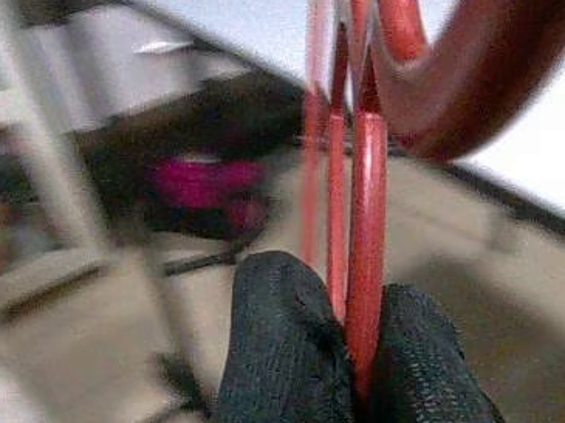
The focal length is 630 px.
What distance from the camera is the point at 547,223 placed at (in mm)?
264

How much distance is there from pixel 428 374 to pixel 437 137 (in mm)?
26

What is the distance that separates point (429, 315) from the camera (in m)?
0.08

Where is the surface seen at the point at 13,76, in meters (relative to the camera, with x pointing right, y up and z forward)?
(-0.431, 0.215, 1.024)

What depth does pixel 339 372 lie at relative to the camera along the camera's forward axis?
6.7 cm

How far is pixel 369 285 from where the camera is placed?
0.252 feet

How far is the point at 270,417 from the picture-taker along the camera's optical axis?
61mm

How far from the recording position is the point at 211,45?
0.51m

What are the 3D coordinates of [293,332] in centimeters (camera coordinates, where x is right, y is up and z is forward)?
(0.1, -1.4, 7.0)

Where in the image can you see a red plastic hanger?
[367,175]

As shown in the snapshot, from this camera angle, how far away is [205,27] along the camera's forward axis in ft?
1.74

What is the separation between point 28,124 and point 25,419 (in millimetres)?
560

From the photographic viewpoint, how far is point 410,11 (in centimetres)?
7.9
